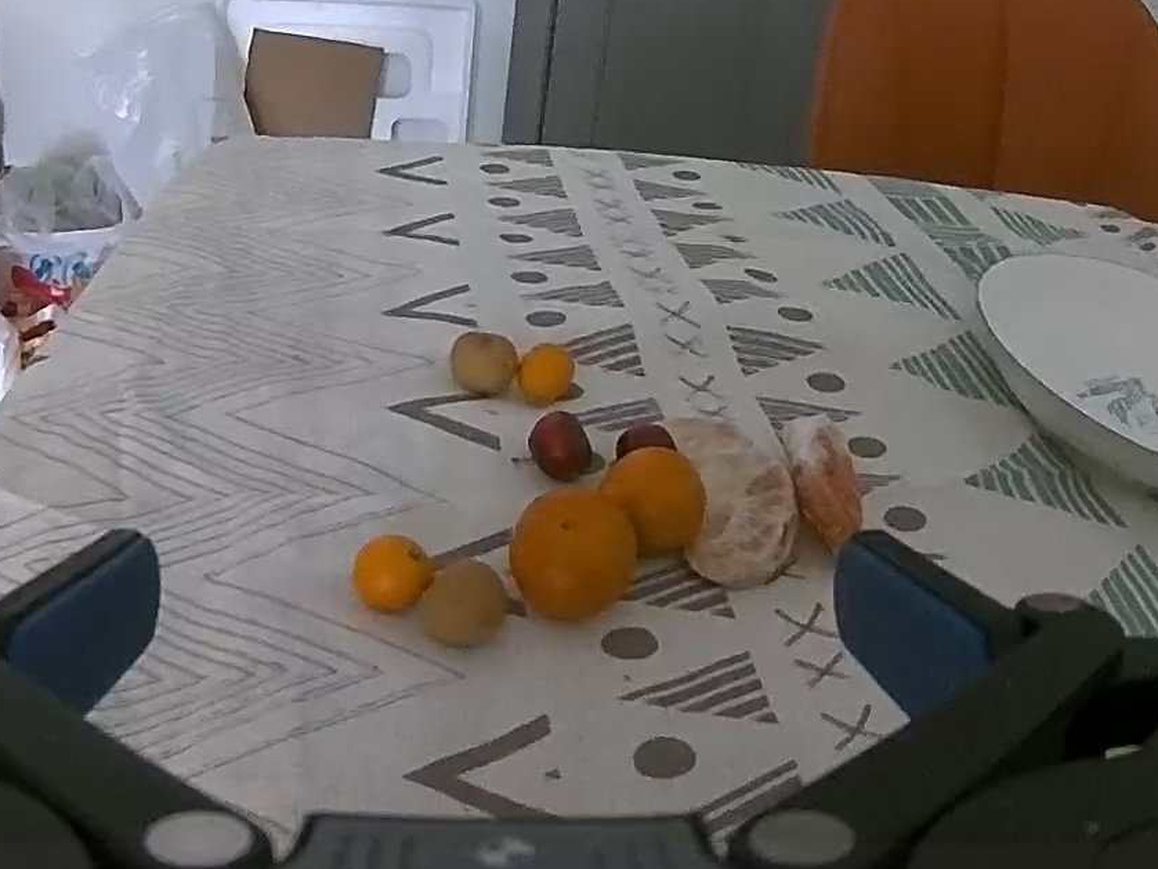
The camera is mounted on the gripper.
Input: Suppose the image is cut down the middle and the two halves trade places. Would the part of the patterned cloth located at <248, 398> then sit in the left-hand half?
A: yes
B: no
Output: B: no
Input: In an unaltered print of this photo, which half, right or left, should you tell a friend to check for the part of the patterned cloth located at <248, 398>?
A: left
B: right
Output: A: left
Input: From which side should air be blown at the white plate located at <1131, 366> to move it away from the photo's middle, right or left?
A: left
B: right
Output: A: left
